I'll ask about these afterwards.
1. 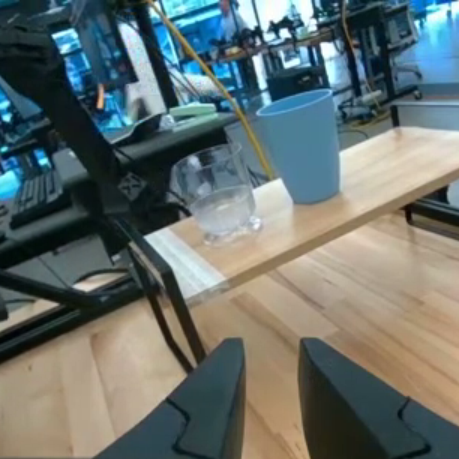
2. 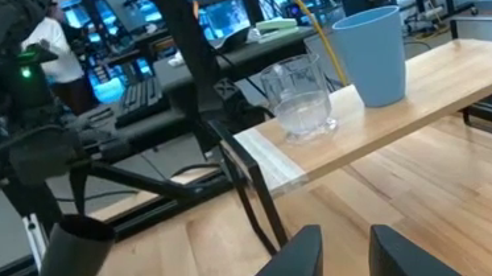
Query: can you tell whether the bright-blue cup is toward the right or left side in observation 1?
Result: Right
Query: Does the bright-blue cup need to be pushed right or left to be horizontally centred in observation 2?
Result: Left
